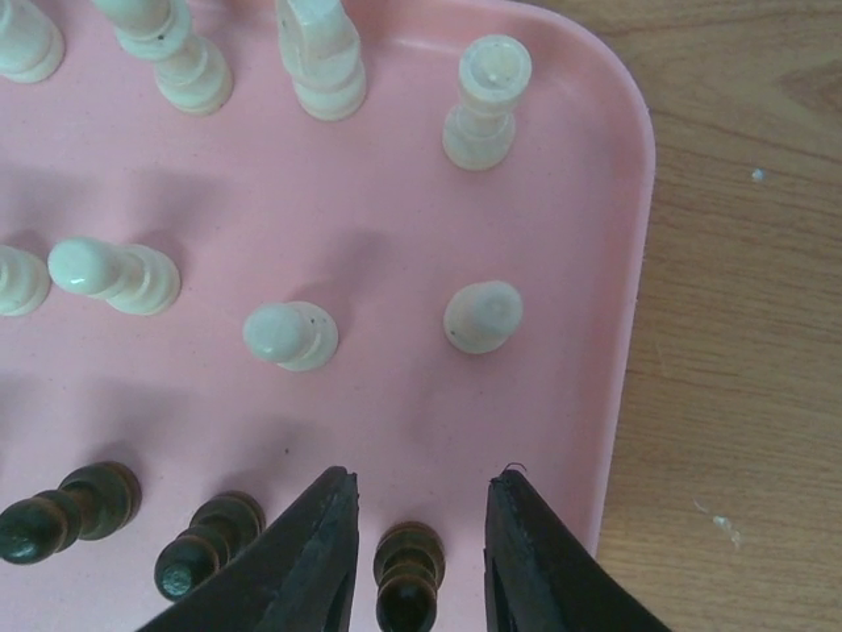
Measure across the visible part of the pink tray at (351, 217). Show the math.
Real span ≈ 13.7 cm
Edge pixels: (30, 315), (632, 315)
Span in the image = 632 − 30 = 602 px
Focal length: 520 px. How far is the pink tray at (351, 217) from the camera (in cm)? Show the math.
Distance from the camera = focal length × real span / span in the image = 520 × 13.7 / 602 = 11.8 cm
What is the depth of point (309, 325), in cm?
10.0
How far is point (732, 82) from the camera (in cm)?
12.9
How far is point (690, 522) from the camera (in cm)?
12.0
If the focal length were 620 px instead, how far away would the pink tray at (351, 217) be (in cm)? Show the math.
Distance from the camera = focal length × real span / span in the image = 620 × 13.7 / 602 = 14.1 cm
